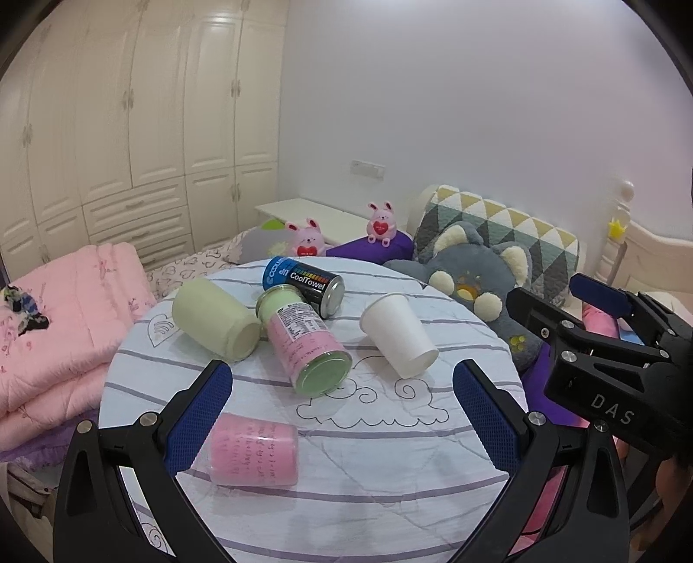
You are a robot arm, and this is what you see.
If this image loads line by line from the top down, which of the pale green cup at <215, 321> or the pink cup at <256, 451> appears on screen first?
the pale green cup
If the image is covered over from the top downward, is the white cup at <399, 340> hidden before the pink cup at <256, 451>?
yes
